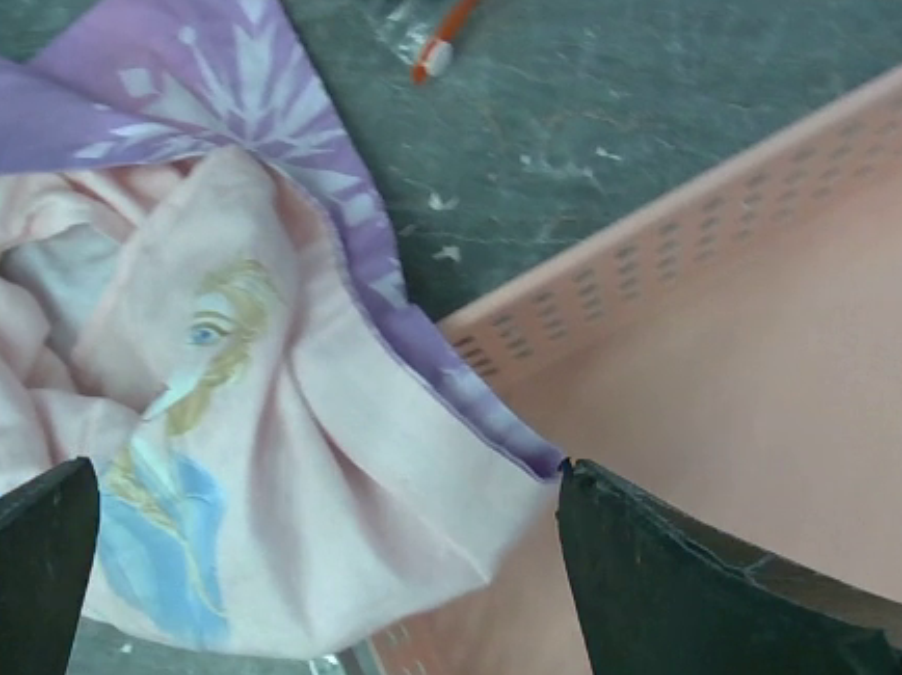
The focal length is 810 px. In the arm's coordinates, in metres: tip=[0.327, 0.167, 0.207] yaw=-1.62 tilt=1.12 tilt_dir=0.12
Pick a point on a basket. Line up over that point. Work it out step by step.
Basket: at (776, 335)
Going straight down, the gripper lands at: (435, 497)
Error right in the picture ≈ 0.110 m
Error up in the picture ≈ 0.063 m
Picture right, in the arm's axes = (cos(yaw), sin(yaw)) = (cos(-1.62), sin(-1.62)) = (-0.049, -0.999)
Picture up, in the arm's axes = (-sin(yaw), cos(yaw)) = (0.999, -0.049)
Move = error right × picture right + error up × picture up = 0.110 × (-0.049, -0.999) + 0.063 × (0.999, -0.049) = (0.058, -0.113) m
New position = tip + move = (0.327, 0.167) + (0.058, -0.113) = (0.385, 0.054) m
Length of the move = √(0.058² + (-0.113)²) = 0.127 m
Lined up before moving (within 0.02 m)? 0.127 ≥ 0.02, so no
